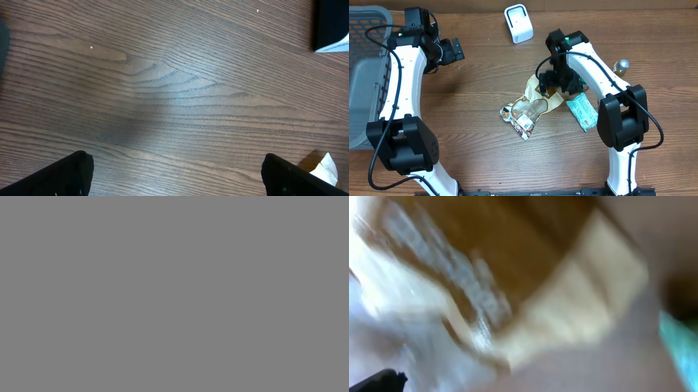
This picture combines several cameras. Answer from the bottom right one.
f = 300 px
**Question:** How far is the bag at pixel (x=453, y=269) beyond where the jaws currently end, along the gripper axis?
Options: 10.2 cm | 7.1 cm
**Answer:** 7.1 cm

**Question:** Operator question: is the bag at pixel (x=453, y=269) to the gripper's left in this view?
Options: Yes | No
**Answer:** Yes

